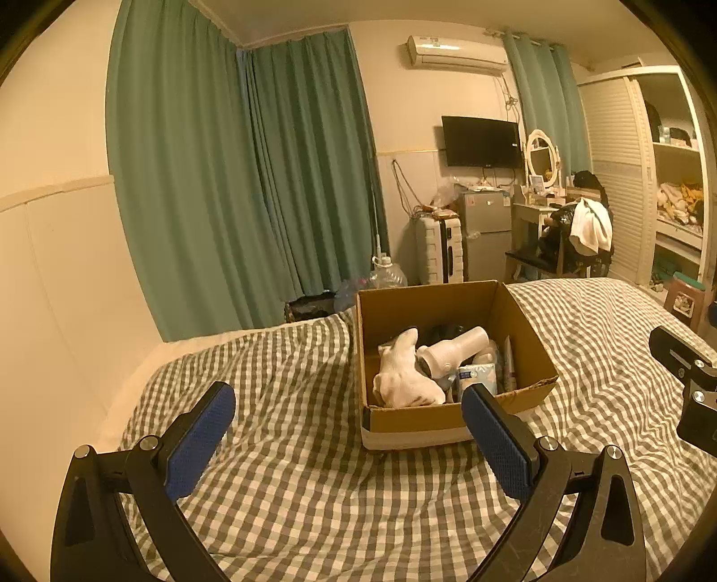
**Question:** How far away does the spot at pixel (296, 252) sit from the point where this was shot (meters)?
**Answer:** About 2.26 m.

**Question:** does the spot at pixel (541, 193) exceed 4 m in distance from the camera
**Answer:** No.

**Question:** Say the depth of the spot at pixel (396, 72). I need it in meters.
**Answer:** About 1.62 m.

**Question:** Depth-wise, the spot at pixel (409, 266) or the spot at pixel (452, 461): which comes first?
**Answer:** The spot at pixel (452, 461).

